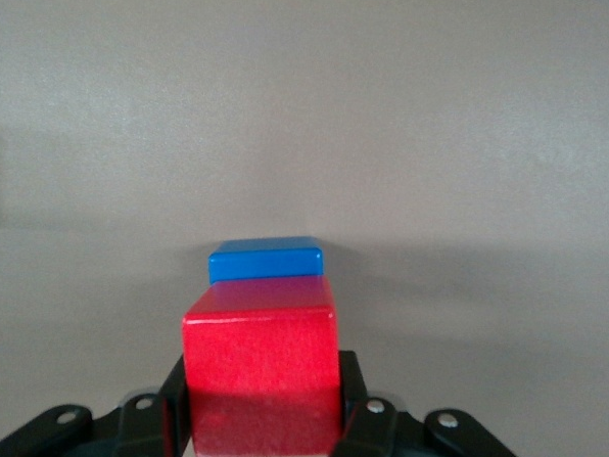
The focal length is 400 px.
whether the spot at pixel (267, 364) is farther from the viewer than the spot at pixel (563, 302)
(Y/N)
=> N
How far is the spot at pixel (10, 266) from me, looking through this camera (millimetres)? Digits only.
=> 214
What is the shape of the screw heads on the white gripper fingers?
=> The gripper fingers are black; the screw heads are round.
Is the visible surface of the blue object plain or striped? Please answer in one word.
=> Plain
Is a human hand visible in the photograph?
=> No, none is visible.
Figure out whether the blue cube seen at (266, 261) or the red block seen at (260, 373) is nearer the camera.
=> red block
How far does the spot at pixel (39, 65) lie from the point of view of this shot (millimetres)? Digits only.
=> 204
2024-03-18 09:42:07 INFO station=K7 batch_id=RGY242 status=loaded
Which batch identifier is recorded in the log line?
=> The recorded batch identifier is RGY242.
